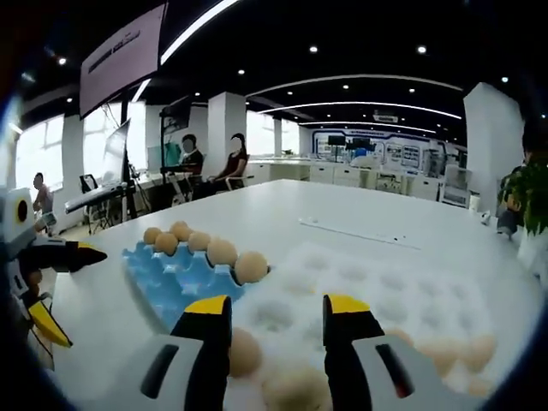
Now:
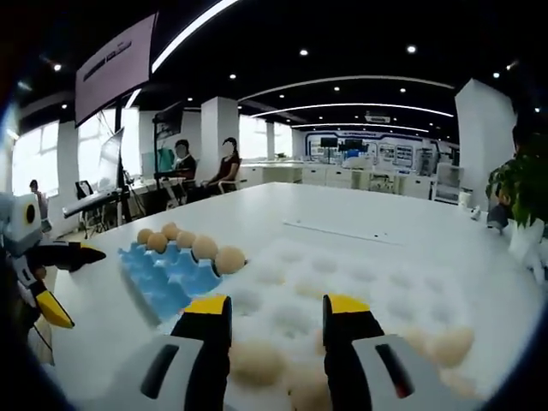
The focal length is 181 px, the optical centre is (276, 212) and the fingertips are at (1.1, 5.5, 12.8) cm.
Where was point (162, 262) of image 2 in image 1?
[173, 267]
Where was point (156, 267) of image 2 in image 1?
[166, 273]
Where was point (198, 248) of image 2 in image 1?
[213, 252]
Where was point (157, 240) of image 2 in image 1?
[167, 240]
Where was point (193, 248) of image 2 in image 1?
[208, 252]
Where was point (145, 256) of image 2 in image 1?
[153, 259]
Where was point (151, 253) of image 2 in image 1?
[159, 256]
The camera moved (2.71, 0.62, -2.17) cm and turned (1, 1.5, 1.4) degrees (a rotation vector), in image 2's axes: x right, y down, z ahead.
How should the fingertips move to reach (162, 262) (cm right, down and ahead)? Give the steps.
Same point in image 1: (173, 267)
Lens distortion: large, but it mostly cancels out here
Without the rotation = (173, 267) rotated by (-1, -1.5, -1.4) degrees = (167, 274)
Disparity in y = 274 - 262 = 12 px
Pixels from centre = 274 - 212 = 62 px
Depth = (focal length × move down - pixels from centre × move ahead) / disparity = (181 × 0.62 - 62 × (-2.17)) / 12 = (112.22 - (-134.54)) / 12 = 246.76 / 12 = 20.6 cm
Right of the camera ≈ -15.8 cm
Down from the camera ≈ 6.9 cm
From the fingertips = (right, down, depth) - fingertips = (-15.8, 6.9, 20.6) - (1.1, 5.5, 12.8) = (-16.9, 1.4, 7.8) cm
Would closing now pinch that exact spot? no
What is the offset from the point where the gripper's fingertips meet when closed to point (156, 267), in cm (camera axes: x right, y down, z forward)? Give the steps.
Same point in image 1: (166, 273)
Lens distortion: large, but it mostly cancels out here
Without the rotation = (166, 273) rotated by (-1, -1.5, -1.4) degrees = (160, 280)
Disparity in y = 280 - 267 = 13 px
Pixels from centre = 280 - 212 = 68 px
Depth = (focal length × move down - pixels from centre × move ahead) / disparity = (181 × 0.62 - 68 × (-2.17)) / 13 = (112.22 - (-147.56)) / 13 = 259.78 / 13 = 20.0 cm
Right of the camera ≈ -16.6 cm
Down from the camera ≈ 7.6 cm
From the fingertips = (right, down, depth) - fingertips = (-16.6, 7.6, 20.0) - (1.1, 5.5, 12.8) = (-17.7, 2.1, 7.2) cm
Would closing now pinch that exact spot? no
